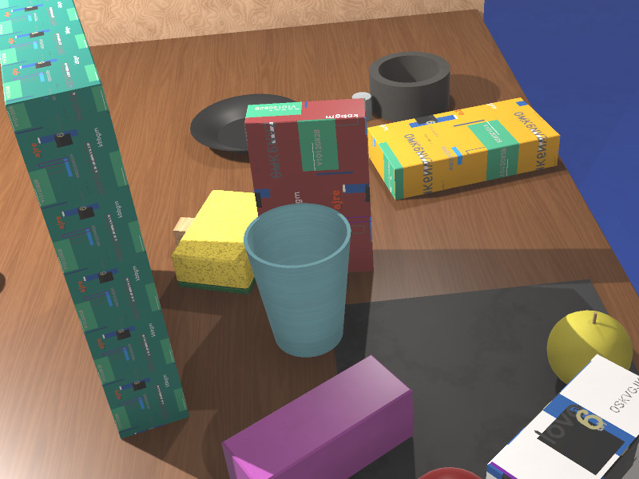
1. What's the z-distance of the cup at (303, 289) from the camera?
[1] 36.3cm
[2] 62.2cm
2
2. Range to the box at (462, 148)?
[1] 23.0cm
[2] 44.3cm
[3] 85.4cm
3
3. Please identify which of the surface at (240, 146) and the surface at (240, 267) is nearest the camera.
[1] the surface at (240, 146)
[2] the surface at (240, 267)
2
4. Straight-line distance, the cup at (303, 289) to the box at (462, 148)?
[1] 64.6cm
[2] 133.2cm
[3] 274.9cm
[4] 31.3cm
4
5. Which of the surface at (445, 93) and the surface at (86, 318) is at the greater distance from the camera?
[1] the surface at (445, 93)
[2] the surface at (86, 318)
1
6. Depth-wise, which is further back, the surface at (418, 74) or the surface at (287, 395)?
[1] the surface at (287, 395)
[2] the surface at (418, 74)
2
